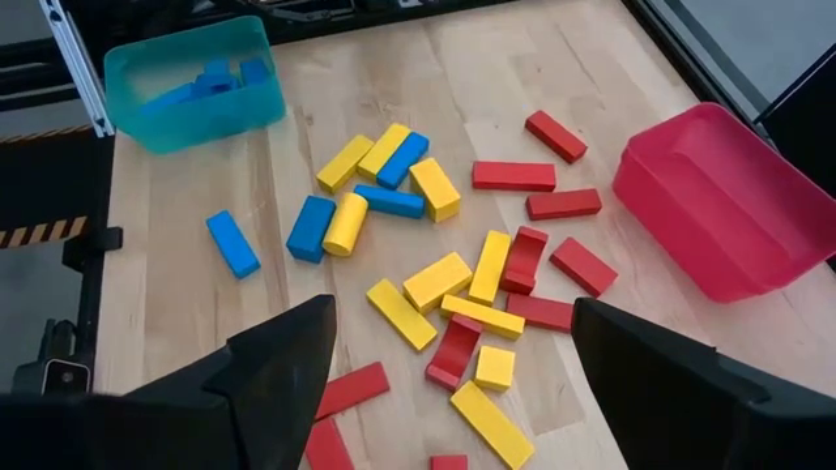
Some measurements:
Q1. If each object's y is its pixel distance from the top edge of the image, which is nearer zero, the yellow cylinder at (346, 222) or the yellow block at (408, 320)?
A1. the yellow cylinder

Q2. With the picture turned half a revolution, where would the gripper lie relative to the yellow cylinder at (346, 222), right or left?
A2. left

